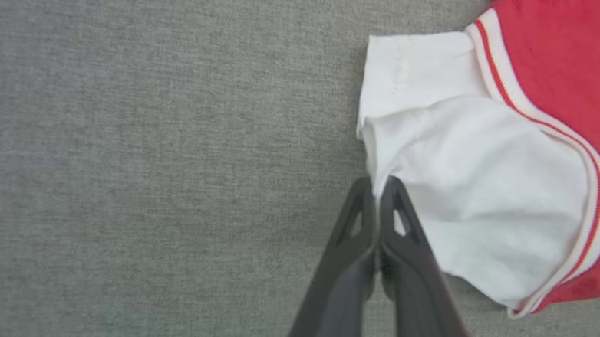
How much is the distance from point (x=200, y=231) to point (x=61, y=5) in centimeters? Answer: 9.3 centimeters.
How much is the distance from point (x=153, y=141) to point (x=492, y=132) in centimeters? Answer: 12.2 centimeters.
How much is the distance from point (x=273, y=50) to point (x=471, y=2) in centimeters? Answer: 9.7 centimeters.
